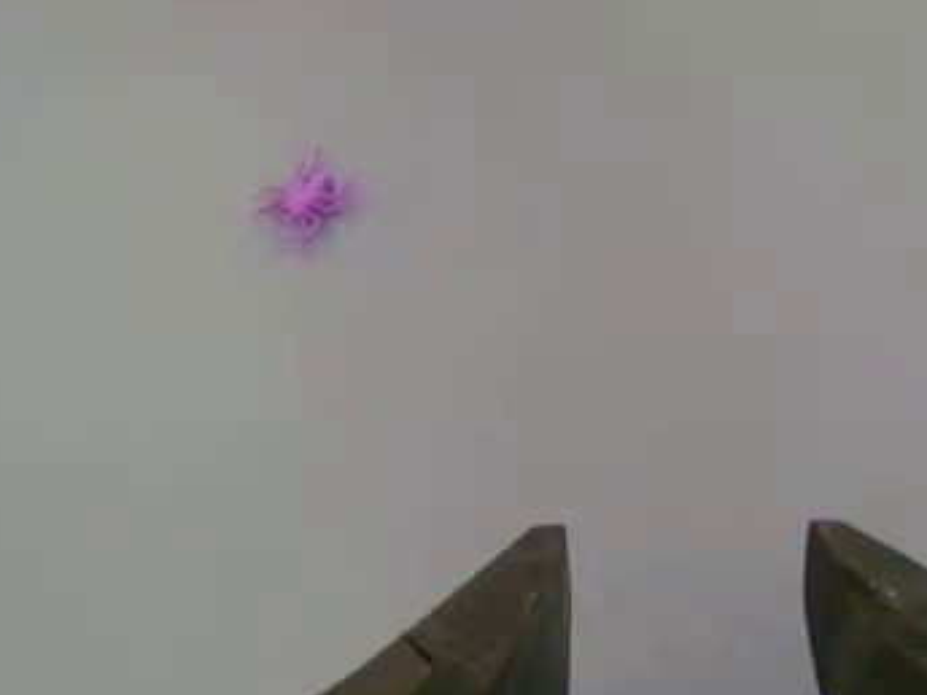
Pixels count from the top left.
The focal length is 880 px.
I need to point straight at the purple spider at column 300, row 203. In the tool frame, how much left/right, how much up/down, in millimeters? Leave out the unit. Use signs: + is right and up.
-100, 26
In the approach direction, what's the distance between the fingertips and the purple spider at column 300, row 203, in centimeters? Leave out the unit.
17.6
